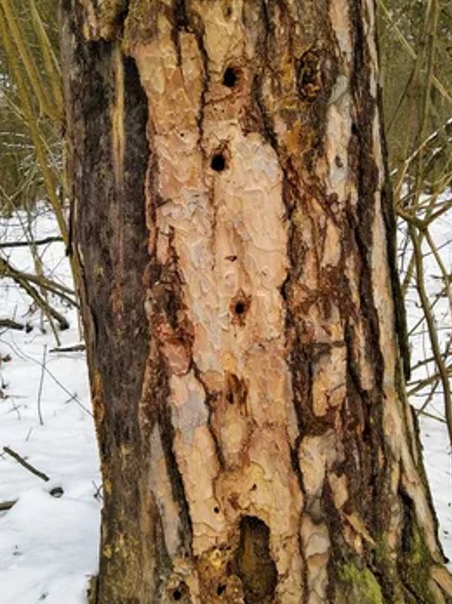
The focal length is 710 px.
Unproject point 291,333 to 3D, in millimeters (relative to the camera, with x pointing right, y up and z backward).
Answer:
(110, -53, -1187)

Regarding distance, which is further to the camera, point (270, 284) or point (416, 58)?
point (416, 58)

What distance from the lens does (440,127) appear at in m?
1.82

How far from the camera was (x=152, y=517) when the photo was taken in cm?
127

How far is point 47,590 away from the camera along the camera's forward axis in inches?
61.5

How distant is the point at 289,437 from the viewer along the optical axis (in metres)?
1.21

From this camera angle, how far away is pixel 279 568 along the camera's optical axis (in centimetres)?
125

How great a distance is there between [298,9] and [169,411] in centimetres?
69

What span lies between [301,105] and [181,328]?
0.41 m

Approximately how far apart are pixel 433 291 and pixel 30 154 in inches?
142

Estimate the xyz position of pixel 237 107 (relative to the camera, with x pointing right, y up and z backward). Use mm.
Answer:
(18, 308, -1127)

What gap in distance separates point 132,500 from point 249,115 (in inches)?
28.3

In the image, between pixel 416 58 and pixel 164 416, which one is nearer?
pixel 164 416

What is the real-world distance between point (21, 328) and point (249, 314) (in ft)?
11.9

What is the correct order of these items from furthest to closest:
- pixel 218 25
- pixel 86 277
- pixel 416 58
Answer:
1. pixel 416 58
2. pixel 86 277
3. pixel 218 25

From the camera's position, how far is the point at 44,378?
12.3 ft

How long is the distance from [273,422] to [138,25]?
676 mm

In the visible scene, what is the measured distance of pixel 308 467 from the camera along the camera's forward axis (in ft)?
4.01

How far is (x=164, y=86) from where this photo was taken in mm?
1123

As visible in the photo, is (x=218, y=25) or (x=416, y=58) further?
(x=416, y=58)

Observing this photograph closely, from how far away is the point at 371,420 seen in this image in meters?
1.27

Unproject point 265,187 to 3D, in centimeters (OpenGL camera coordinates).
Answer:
(6, 19, -115)

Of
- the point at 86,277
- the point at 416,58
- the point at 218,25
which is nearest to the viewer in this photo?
the point at 218,25
